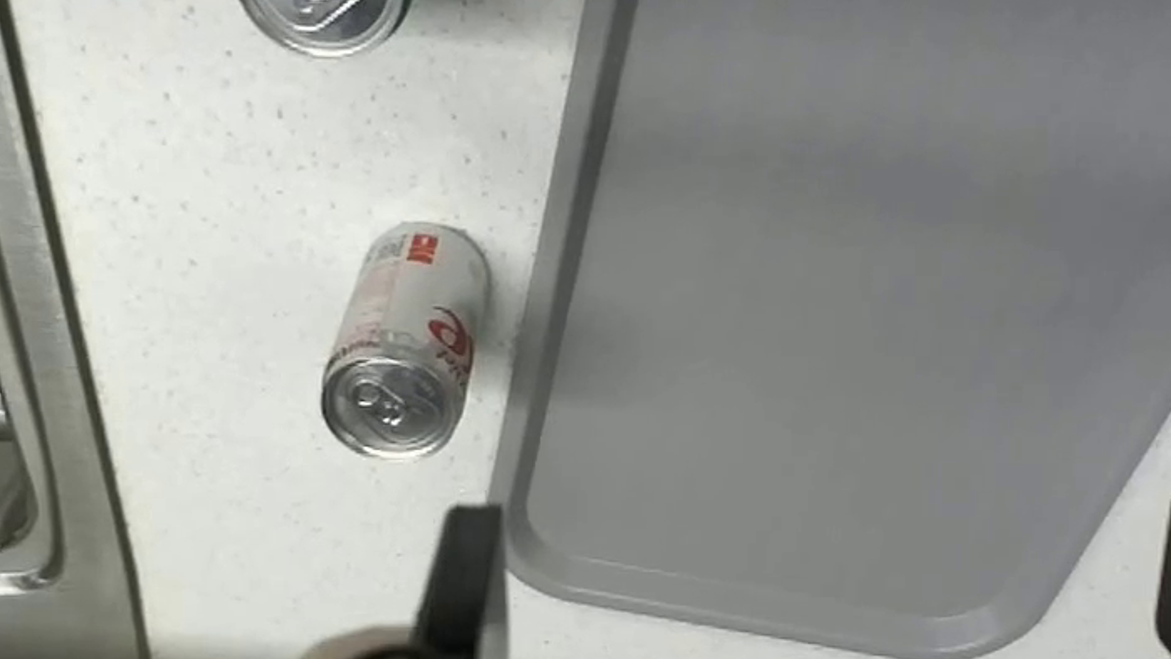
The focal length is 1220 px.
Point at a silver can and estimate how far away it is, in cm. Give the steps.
Location: (412, 325)
Edges: (343, 319), (472, 362)
Size in the image = √((472 - 343)² + (362 - 319)²) = 136 px
Real size ≈ 5.4 cm
Depth = focal length · real size / size in the image = 1220 · 5.4 / 136 = 48.4 cm
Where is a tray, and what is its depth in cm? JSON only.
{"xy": [944, 206], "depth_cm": 52.8}
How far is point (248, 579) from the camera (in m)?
0.69
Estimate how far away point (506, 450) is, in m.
0.61
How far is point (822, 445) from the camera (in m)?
0.61
